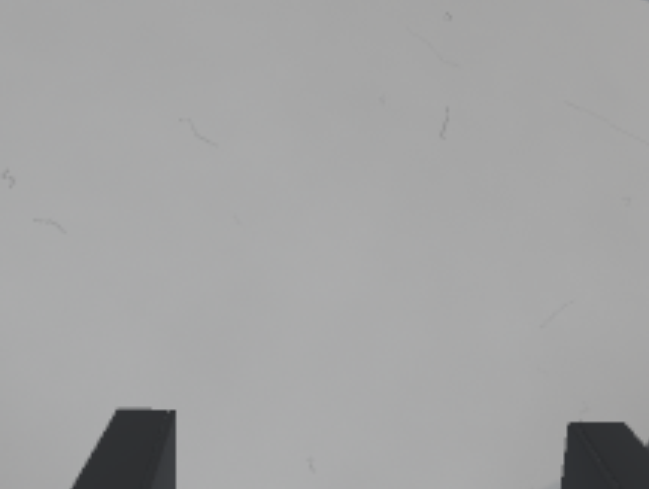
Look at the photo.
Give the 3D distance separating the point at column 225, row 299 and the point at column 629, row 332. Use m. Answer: about 0.108 m
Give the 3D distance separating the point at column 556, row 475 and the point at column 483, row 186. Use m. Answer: about 0.083 m
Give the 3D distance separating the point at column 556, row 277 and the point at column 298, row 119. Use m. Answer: about 0.084 m
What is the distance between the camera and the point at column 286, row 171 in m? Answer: about 0.265 m
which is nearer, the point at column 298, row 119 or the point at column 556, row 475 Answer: the point at column 556, row 475
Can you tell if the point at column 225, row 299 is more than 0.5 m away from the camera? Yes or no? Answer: no
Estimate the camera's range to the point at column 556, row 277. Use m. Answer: about 0.262 m
